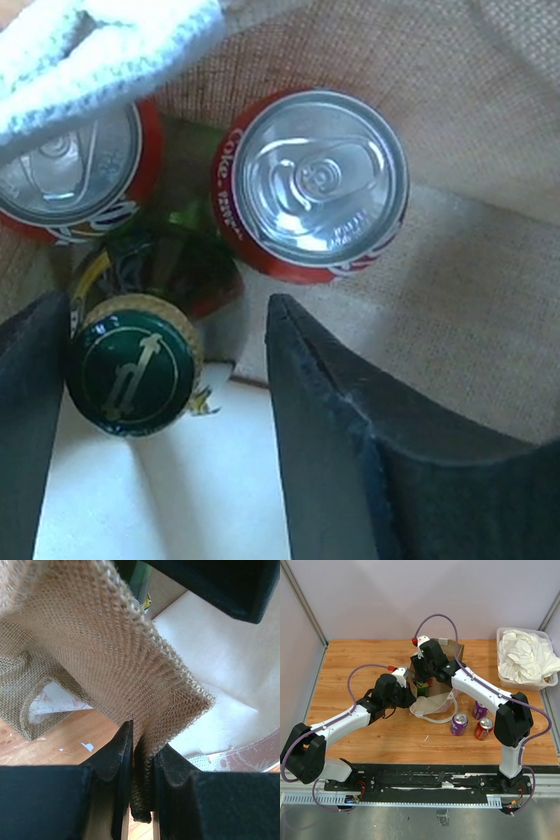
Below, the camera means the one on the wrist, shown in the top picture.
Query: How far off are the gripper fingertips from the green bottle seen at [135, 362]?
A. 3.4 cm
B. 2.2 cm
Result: B
